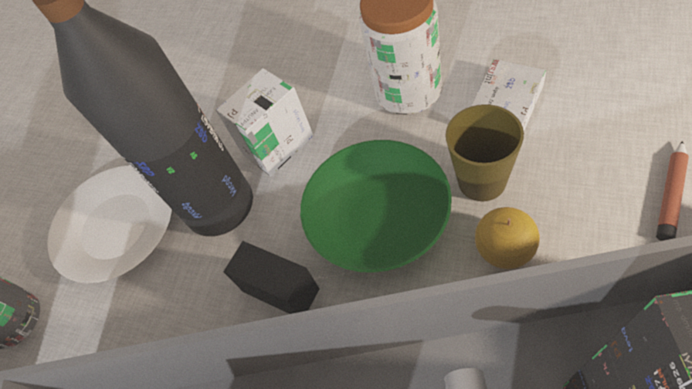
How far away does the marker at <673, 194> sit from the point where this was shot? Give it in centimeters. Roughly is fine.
53 cm
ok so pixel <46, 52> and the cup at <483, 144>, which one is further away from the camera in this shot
Pixel <46, 52>
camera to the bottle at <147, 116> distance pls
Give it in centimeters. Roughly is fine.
46 cm
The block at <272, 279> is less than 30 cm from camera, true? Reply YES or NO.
NO
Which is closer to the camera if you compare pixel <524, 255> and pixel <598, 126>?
Pixel <524, 255>
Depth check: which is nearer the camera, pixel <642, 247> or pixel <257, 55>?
Pixel <642, 247>
